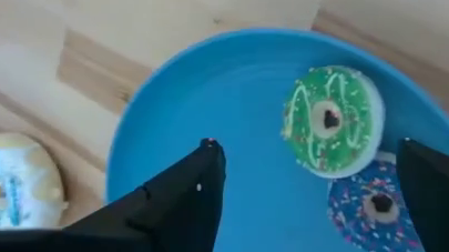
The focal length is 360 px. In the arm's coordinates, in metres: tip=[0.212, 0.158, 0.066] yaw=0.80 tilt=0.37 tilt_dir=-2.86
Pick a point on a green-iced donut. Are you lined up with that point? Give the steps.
Green-iced donut: at (332, 120)
Going straight down, the gripper lands at: (341, 111)
Gap right in the picture ≈ -0.004 m
Gap up in the picture ≈ -0.004 m
Picture right, in the arm's axes = (cos(yaw), sin(yaw)) = (cos(0.80), sin(0.80)) = (0.697, 0.717)
Picture up, in the arm's axes = (-sin(yaw), cos(yaw)) = (-0.717, 0.697)
Move = gap right × picture right + gap up × picture up = -0.004 × (0.697, 0.717) + (-0.004) × (-0.717, 0.697) = (0.000, -0.006) m
Target = tip + move = (0.212, 0.158) + (0.000, -0.006) = (0.212, 0.152) m
Length of the move = √(0.000² + (-0.006)²) = 0.006 m
Lined up (within 0.02 m)? 0.006 < 0.02, so yes
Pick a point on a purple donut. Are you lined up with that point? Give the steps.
Purple donut: at (376, 205)
Going straight down, the gripper lands at: (341, 111)
Gap right in the picture ≈ 0.017 m
Gap up in the picture ≈ -0.045 m
Picture right, in the arm's axes = (cos(yaw), sin(yaw)) = (cos(0.80), sin(0.80)) = (0.697, 0.717)
Picture up, in the arm's axes = (-sin(yaw), cos(yaw)) = (-0.717, 0.697)
Move = gap right × picture right + gap up × picture up = 0.017 × (0.697, 0.717) + (-0.045) × (-0.717, 0.697) = (0.044, -0.019) m
Target = tip + move = (0.212, 0.158) + (0.044, -0.019) = (0.256, 0.139) m
Length of the move = √(0.044² + (-0.019)²) = 0.048 m
Lined up (within 0.02 m)? 0.048 ≥ 0.02, so no
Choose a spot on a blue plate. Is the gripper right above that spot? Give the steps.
Blue plate: at (199, 121)
Going straight down, the gripper lands at: (341, 111)
Gap right in the picture ≈ -0.082 m
Gap up in the picture ≈ -0.015 m
Picture right, in the arm's axes = (cos(yaw), sin(yaw)) = (cos(0.80), sin(0.80)) = (0.697, 0.717)
Picture up, in the arm's axes = (-sin(yaw), cos(yaw)) = (-0.717, 0.697)
Move = gap right × picture right + gap up × picture up = -0.082 × (0.697, 0.717) + (-0.015) × (-0.717, 0.697) = (-0.046, -0.069) m
Target = tip + move = (0.212, 0.158) + (-0.046, -0.069) = (0.166, 0.089) m
Length of the move = √((-0.046)² + (-0.069)²) = 0.083 m
Lined up (within 0.02 m)? 0.083 ≥ 0.02, so no
